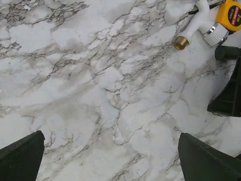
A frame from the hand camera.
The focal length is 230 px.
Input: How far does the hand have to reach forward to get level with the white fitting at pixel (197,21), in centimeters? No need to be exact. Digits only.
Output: 30
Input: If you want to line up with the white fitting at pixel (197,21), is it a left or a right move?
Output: right
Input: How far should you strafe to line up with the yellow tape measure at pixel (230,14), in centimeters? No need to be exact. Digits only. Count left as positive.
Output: -22
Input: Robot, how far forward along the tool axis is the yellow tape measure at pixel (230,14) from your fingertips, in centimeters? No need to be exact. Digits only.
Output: 34
